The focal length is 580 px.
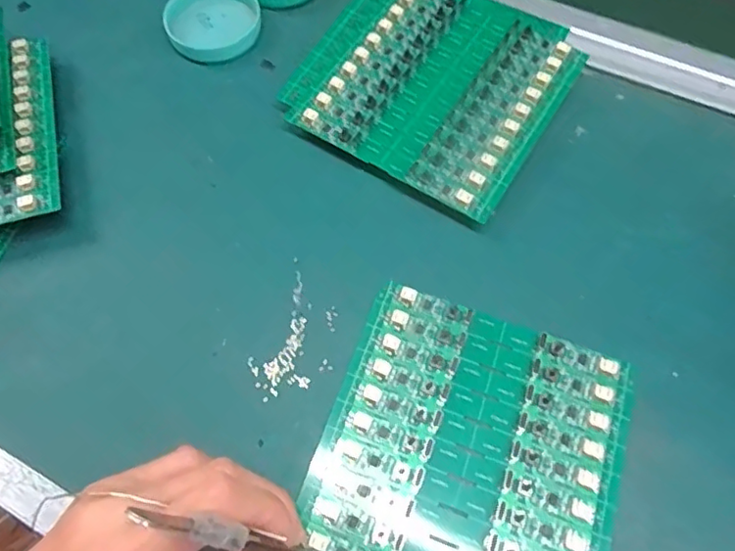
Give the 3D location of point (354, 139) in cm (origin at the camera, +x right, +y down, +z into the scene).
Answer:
(-0.8, -8.1, 34.1)

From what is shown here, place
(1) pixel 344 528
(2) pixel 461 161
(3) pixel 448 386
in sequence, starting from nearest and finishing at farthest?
(1) pixel 344 528 < (3) pixel 448 386 < (2) pixel 461 161

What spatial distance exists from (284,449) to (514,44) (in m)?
0.278

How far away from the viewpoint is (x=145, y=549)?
0.197m

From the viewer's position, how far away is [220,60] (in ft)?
1.263

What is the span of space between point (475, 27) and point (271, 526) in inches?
12.42

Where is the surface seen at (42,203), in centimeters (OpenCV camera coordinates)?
(-17.8, -4.0, 30.6)

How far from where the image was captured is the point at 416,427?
28.8 centimetres

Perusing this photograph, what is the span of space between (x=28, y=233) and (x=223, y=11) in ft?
0.669

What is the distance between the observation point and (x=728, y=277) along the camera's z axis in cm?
33.7

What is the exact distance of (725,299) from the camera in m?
0.331

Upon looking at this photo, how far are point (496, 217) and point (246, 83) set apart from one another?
0.607 feet

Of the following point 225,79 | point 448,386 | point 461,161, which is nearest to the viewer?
point 448,386

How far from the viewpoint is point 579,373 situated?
30.2cm

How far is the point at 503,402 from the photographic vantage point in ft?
0.966

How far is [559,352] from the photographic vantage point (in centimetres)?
30.5

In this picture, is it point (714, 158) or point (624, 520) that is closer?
point (624, 520)

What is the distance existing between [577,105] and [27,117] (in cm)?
33.6

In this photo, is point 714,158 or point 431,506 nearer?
point 431,506

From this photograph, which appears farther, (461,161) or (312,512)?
(461,161)

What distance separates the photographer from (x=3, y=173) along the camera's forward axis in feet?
1.011

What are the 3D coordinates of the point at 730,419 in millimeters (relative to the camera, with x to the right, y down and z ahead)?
(177, 70, 300)
